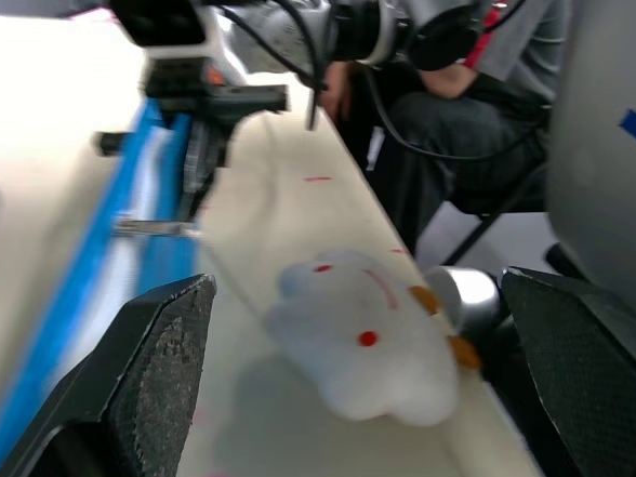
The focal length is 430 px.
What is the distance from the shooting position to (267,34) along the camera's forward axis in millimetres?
286

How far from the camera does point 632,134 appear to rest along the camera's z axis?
7.31 inches

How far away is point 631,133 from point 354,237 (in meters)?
0.159

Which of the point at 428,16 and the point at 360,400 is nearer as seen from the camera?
the point at 360,400

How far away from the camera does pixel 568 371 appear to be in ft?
0.251

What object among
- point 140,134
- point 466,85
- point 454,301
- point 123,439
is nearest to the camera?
point 123,439

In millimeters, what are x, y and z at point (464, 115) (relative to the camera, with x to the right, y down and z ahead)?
(306, -257, 887)

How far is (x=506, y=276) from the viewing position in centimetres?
10.3

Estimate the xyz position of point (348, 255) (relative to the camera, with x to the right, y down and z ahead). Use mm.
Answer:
(14, 8, 200)

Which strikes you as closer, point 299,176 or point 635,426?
point 635,426

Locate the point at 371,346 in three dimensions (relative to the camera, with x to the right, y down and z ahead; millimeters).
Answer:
(21, 41, 163)

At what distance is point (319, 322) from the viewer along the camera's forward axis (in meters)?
0.171

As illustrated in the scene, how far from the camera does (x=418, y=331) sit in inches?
6.85

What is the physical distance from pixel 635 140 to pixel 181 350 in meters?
0.206

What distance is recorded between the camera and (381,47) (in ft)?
1.077

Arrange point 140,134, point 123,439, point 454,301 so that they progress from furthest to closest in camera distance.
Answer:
1. point 454,301
2. point 140,134
3. point 123,439

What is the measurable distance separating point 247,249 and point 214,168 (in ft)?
0.196

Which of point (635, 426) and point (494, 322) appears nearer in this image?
point (635, 426)

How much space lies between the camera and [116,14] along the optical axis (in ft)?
0.638

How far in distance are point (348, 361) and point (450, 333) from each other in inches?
3.57

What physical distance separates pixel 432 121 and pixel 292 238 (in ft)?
2.239

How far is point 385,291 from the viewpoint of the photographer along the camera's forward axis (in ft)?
0.601
